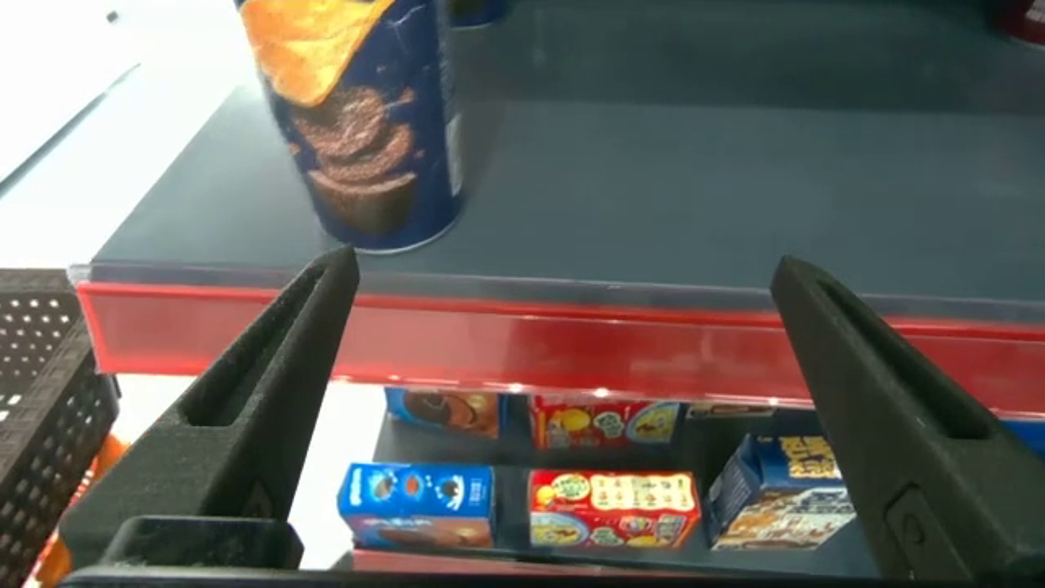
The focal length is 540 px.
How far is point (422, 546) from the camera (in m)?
0.499
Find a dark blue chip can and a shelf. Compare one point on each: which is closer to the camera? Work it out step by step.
Dark blue chip can: pixel (374, 139), depth ≈ 17.9 cm
Shelf: pixel (686, 180), depth ≈ 24.4 cm
Comparison: 17.9 < 24.4
Answer: dark blue chip can
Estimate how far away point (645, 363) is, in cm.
20.7
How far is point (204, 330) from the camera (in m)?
0.215
